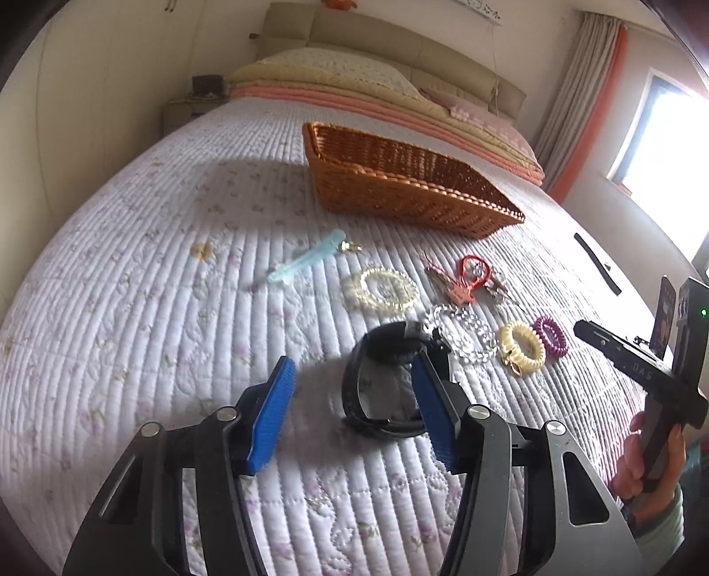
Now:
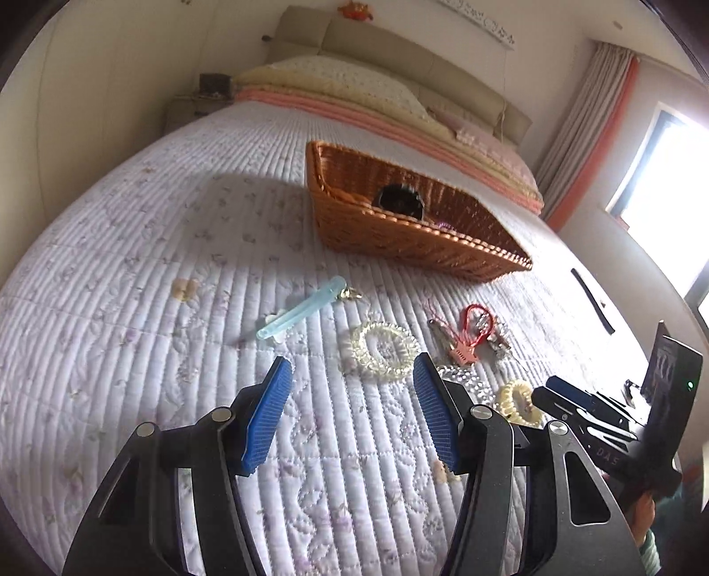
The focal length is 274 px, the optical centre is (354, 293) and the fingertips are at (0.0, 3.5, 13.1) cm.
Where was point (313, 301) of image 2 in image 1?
[317, 251]
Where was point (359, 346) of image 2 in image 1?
[360, 288]
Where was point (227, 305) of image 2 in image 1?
[241, 259]
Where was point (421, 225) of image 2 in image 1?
[410, 181]
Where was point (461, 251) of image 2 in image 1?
[452, 206]
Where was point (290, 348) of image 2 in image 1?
[298, 290]
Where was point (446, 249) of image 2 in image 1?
[437, 204]
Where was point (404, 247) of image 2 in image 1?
[399, 205]
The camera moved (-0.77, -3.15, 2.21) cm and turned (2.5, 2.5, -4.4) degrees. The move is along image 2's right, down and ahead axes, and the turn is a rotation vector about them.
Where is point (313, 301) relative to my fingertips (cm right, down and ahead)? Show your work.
In image 1: (317, 251)
Lens distortion: small
With the camera's turn undone = (317, 251) rotated by (-2.5, -2.5, 4.4) degrees = (308, 260)
Shift in y = 260 - 301 = -41 px
Pixels from centre = 260 - 293 = -33 px
Depth = (focal length * move down - pixels from centre * move ahead) / shift = (274 * (-3.15) - (-33) * 2.21) / (-41) = (-863.1 - (-72.93)) / (-41) = -790.17 / (-41) = 19.3 cm
Right of the camera = (x - centre x) * depth / focal length = (313 - 354) * 19.3 / 274 = -2.9 cm
Down from the camera = (y - centre y) * depth / focal length = (301 - 293) * 19.3 / 274 = 0.6 cm
From the fingertips = (right, down, depth) - fingertips = (-2.9, 0.6, 19.3) - (0.0, 3.5, 13.1) = (-2.9, -2.9, 6.2) cm
Between the fingers? no
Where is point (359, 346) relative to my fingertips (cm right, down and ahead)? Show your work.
In image 1: (360, 288)
Lens distortion: small
With the camera's turn undone = (360, 288) rotated by (-2.5, -2.5, 4.4) degrees = (348, 300)
Shift in y = 300 - 346 = -46 px
Pixels from centre = 300 - 293 = 7 px
Depth = (focal length * move down - pixels from centre * move ahead) / shift = (274 * (-3.15) - 7 * 2.21) / (-46) = (-863.1 - 15.47) / (-46) = -878.57 / (-46) = 19.1 cm
Right of the camera = (x - centre x) * depth / focal length = (359 - 354) * 19.1 / 274 = 0.3 cm
Down from the camera = (y - centre y) * depth / focal length = (346 - 293) * 19.1 / 274 = 3.7 cm
From the fingertips = (right, down, depth) - fingertips = (0.3, 3.7, 19.1) - (0.0, 3.5, 13.1) = (0.3, 0.2, 6.0) cm
Between the fingers? no
